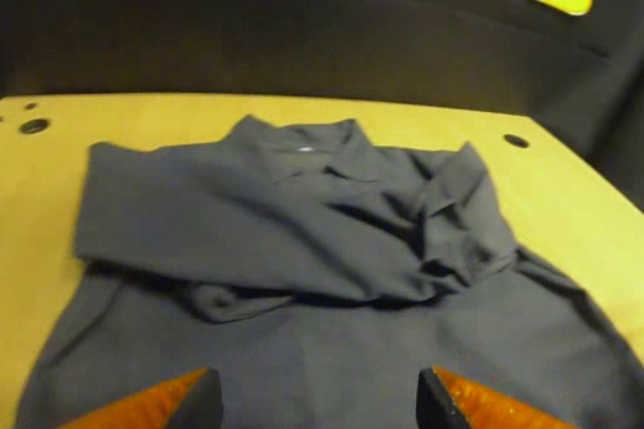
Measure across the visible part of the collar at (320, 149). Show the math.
True size ≈ 20.1 cm
Opposite edges: (232, 146), (377, 152)
Size in pixels = sqrt((377 - 232)^2 + (152 - 146)^2) = 145 px
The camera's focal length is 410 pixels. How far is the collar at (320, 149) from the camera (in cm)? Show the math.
Distance from the camera = focal length * true size / size in pixels = 410 * 20.1 / 145 = 56.8 cm
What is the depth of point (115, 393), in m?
0.229
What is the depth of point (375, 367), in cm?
28.3
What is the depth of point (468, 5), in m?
0.590
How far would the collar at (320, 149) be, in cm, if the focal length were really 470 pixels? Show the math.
Distance from the camera = focal length * true size / size in pixels = 470 * 20.1 / 145 = 65.2 cm
